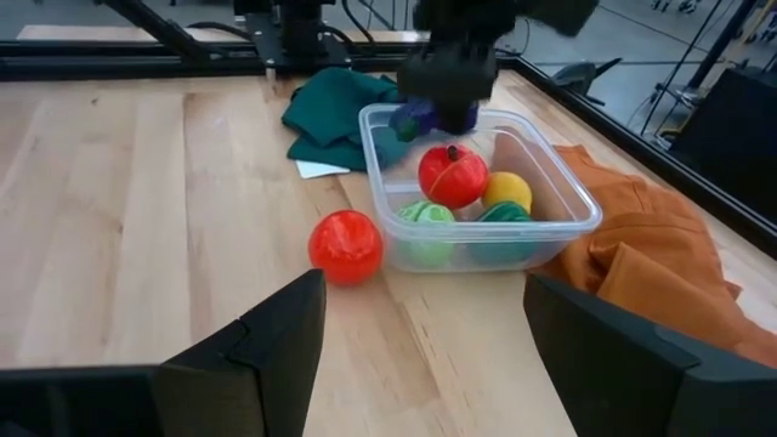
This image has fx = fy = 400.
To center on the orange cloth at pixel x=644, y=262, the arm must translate right.
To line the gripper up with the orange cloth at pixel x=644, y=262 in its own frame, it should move 16.1 cm right and 6.1 cm down.
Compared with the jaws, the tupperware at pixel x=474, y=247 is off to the right.
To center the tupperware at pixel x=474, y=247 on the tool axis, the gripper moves 5.3 cm right and 6.2 cm down.
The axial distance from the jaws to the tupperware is 16.7 cm.
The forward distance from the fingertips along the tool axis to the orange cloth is 14.1 cm.
